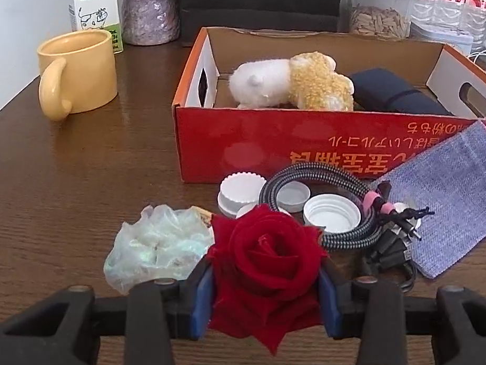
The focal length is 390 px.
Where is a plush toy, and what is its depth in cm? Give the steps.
Pixel: (305, 80)
Edge pixels: (229, 78), (351, 82)
Apparent size = sqrt((351 - 229)^2 + (82 - 78)^2) = 122 px
Physical size: about 12.9 cm
Distance from the camera = focal length * physical size / apparent size = 390 * 12.9 / 122 = 41.2 cm
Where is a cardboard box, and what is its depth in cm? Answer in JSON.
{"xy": [220, 140], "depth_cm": 29.8}
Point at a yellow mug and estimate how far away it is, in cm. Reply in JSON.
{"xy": [77, 66], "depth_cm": 39.1}
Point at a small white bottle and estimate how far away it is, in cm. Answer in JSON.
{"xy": [448, 6], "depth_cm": 63.1}
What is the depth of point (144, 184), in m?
0.322
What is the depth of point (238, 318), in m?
0.130
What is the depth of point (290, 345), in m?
0.207
